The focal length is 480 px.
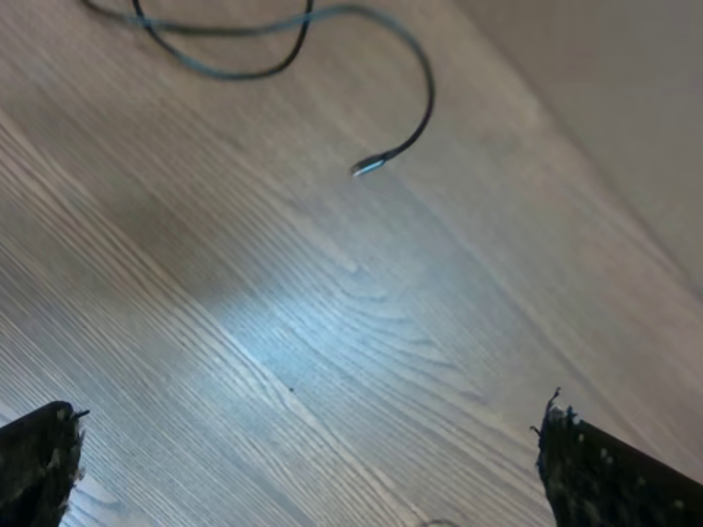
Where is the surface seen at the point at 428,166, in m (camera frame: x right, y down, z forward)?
(0.071, -0.092, 0.455)

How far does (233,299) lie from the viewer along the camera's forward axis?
40.5 centimetres

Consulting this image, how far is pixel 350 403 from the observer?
1.421ft

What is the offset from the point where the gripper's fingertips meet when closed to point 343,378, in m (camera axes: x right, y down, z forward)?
(0.000, 0.070, 0.336)

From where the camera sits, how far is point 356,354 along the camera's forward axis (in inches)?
17.12

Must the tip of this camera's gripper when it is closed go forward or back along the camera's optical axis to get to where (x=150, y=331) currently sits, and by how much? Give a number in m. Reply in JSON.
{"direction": "forward", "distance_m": 0.290}

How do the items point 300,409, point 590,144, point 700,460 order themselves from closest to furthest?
1. point 300,409
2. point 590,144
3. point 700,460

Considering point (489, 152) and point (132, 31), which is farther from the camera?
point (489, 152)

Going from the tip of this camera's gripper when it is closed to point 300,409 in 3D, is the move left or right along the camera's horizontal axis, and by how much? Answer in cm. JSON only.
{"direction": "left", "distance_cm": 3.7}

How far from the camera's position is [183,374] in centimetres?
39.2

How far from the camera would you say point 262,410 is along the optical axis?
411 millimetres

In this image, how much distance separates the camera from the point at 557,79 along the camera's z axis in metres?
0.462

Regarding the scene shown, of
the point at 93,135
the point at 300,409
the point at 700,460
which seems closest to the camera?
the point at 93,135

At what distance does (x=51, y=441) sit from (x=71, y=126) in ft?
1.197

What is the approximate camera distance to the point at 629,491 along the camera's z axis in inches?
2.87

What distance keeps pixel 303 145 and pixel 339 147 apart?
3.2cm

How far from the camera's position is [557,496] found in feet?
0.303

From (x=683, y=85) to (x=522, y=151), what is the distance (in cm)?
13.4

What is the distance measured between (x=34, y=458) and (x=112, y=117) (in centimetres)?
36.8

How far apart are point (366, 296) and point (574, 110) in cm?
27.1

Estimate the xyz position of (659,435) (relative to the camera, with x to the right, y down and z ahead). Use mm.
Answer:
(328, 184, 528)

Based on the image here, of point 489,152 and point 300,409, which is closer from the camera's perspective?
point 300,409

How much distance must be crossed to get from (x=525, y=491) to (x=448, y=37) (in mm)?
450

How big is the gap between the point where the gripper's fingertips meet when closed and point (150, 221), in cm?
33.9

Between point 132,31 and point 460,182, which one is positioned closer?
point 132,31

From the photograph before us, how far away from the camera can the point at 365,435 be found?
0.437 meters

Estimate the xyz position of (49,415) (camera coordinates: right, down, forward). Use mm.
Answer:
(-55, 27, 81)
